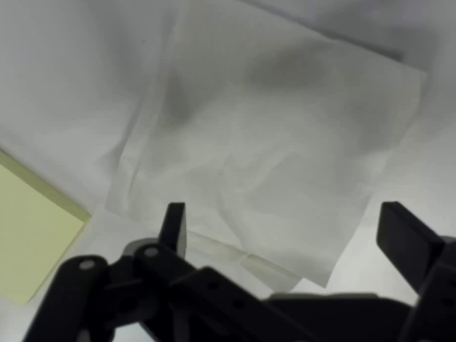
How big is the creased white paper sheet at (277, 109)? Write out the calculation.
Real size ≈ 13.3 cm
Edges: (217, 255), (311, 30)
Size in the image = √((311 − 217)² + (255 − 30)²) = 244 px
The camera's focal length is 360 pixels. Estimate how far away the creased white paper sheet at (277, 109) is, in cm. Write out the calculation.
Distance from the camera = focal length × real size / size in the image = 360 × 13.3 / 244 = 19.6 cm
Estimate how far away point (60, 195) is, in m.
0.216
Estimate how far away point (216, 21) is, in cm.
17.8
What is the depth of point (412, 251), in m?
0.134
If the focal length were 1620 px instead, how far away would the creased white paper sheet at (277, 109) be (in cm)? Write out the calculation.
Distance from the camera = focal length × real size / size in the image = 1620 × 13.3 / 244 = 88.3 cm
